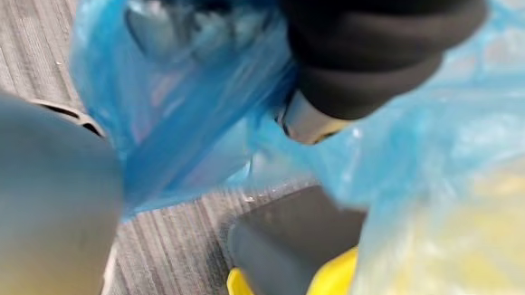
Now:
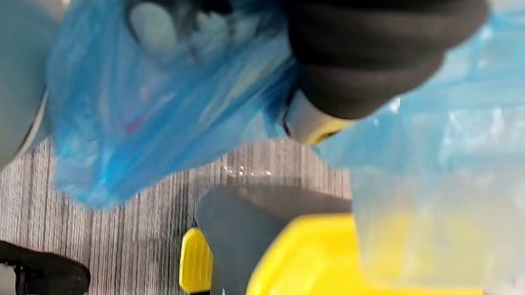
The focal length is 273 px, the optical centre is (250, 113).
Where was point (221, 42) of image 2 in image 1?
moved
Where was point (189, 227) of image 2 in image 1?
[230, 269]
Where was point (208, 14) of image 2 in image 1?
moved
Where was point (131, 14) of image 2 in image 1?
moved
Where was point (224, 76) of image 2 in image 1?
moved
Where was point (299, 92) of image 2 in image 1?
on the gripper
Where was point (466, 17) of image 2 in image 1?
on the gripper
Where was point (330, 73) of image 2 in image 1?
on the gripper
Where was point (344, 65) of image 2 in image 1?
on the gripper
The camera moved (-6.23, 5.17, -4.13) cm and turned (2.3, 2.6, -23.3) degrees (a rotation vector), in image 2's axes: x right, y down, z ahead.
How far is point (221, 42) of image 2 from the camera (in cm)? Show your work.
Match in image 1: it moved, so can't triangulate
Estimated depth ≈ 8.3 cm
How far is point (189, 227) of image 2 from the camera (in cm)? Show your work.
Match in image 1: (230, 269)
Lens distortion: small
With the camera's turn undone = (230, 269) rotated by (-2.3, -2.6, 23.3) degrees = (153, 261)
Disparity in x = 153 − 189 = -36 px
Pixels from centre = 153 − 250 = -97 px
Depth = (focal length × move right − pixels from centre × move ahead) ÷ disparity = (273 × (-6.23) − (-97) × (-4.13)) ÷ (-36) = (-1700.79 − 400.61) ÷ (-36) = -2101.4 ÷ (-36) = 58.4 cm
